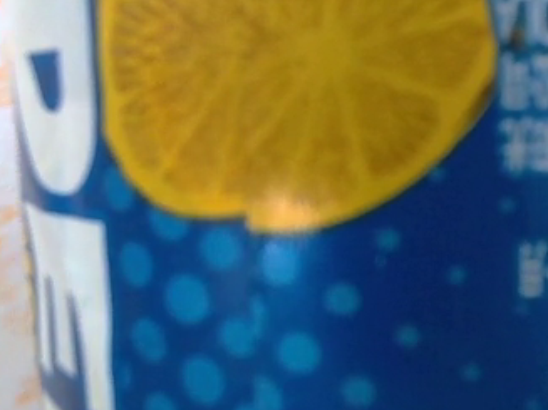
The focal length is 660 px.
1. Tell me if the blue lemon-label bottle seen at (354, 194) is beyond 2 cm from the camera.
yes
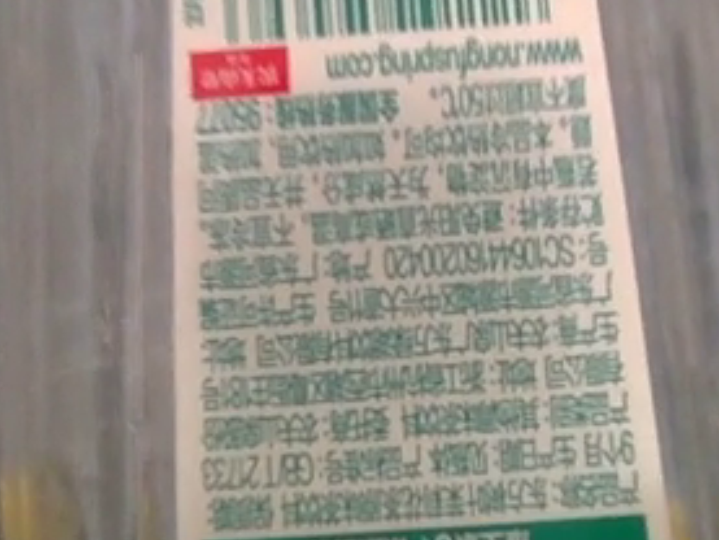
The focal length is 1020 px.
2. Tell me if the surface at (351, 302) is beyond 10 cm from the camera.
no
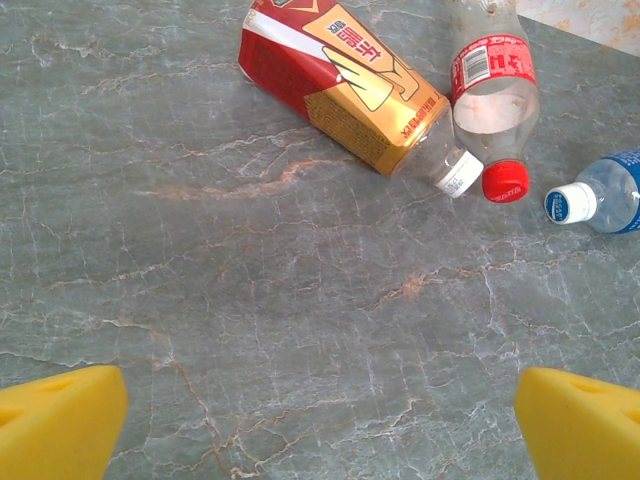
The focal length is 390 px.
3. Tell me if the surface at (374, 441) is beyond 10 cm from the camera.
yes
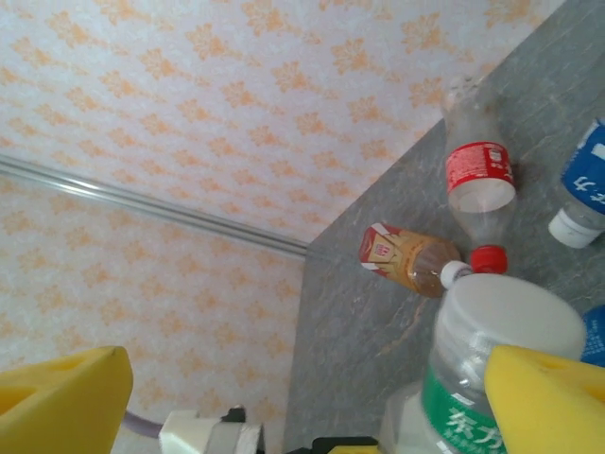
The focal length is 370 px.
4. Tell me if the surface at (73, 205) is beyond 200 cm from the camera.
no
